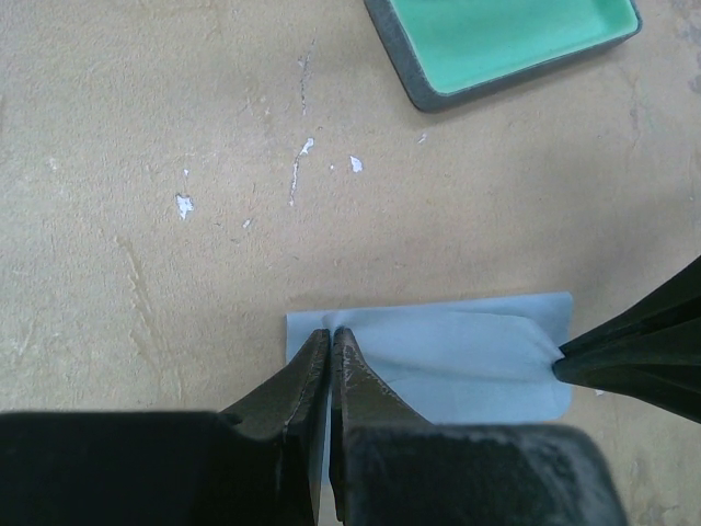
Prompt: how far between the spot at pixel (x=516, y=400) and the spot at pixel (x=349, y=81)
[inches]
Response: Approximately 6 inches.

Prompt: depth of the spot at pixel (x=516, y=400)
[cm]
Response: Approximately 19 centimeters.

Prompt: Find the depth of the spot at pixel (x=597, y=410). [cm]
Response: Approximately 21 centimeters.

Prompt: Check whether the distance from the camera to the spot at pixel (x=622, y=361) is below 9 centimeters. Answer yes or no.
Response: No.

